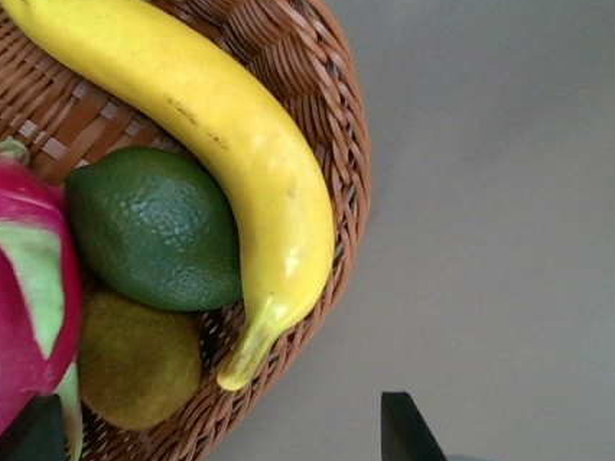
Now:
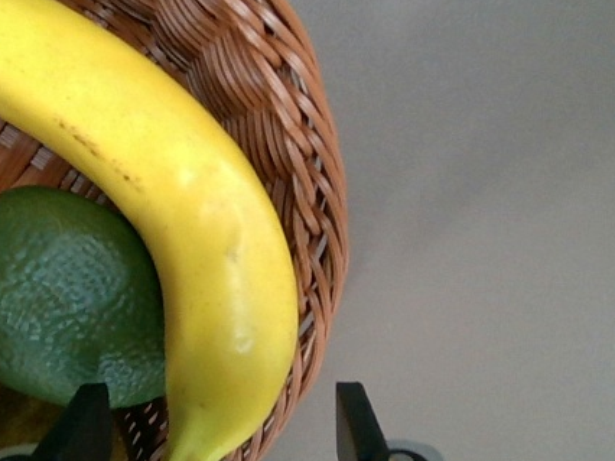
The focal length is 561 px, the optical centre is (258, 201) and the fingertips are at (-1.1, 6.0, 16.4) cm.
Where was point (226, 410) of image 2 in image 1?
[288, 297]
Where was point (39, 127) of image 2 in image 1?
[149, 102]
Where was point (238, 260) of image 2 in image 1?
[296, 198]
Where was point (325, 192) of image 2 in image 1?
[355, 153]
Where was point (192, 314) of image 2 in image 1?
[264, 233]
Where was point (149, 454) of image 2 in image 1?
[212, 354]
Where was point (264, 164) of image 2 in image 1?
[309, 133]
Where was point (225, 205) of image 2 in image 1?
[286, 160]
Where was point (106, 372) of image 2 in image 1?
[195, 278]
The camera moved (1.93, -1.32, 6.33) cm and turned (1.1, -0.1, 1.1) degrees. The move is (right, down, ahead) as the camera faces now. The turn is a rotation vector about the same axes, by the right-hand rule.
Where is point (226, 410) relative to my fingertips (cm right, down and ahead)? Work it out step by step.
Same point in image 1: (288, 297)
Lens distortion: small
Corrected for the turn = (288, 297) rotated by (-1.1, 0.1, -1.1) degrees = (291, 308)
Disparity in y = 308 − 410 = -102 px
Pixels from centre = 308 − 201 = 107 px
Depth = (focal length × move down − pixels from centre × move ahead) / disparity = (561 × (-1.32) − 107 × 6.33) / (-102) = (-740.52 − 677.31) / (-102) = -1417.83 / (-102) = 13.9 cm
Right of the camera = (x − centre x) × depth / focal length = (226 − 258) × 13.9 / 561 = -0.8 cm
Down from the camera = (y − centre y) × depth / focal length = (410 − 201) × 13.9 / 561 = 5.2 cm
From the fingertips = (right, down, depth) − fingertips = (-0.8, 5.2, 13.9) − (-1.1, 6.0, 16.4) = (0.3, -0.8, -2.5) cm
Between the fingers? maybe
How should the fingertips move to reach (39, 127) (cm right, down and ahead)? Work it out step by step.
Same point in image 1: (149, 102)
Lens distortion: small
Corrected for the turn = (149, 102) rotated by (-1.1, 0.1, -1.1) degrees = (149, 115)
Disparity in x = 149 − 39 = 110 px
Pixels from centre = 149 − 258 = -109 px
Depth = (focal length × move right − pixels from centre × move ahead) / disparity = (561 × 1.93 − (-109) × 6.33) / 110 = (1082.73 − (-689.97)) / 110 = 1772.7 / 110 = 16.1 cm
Right of the camera = (x − centre x) × depth / focal length = (39 − 258) × 16.1 / 561 = -6.3 cm
Down from the camera = (y − centre y) × depth / focal length = (127 − 201) × 16.1 / 561 = -2.1 cm
From the fingertips = (right, down, depth) − fingertips = (-6.3, -2.1, 16.1) − (-1.1, 6.0, 16.4) = (-5.2, -8.1, -0.3) cm
Between the fingers? no
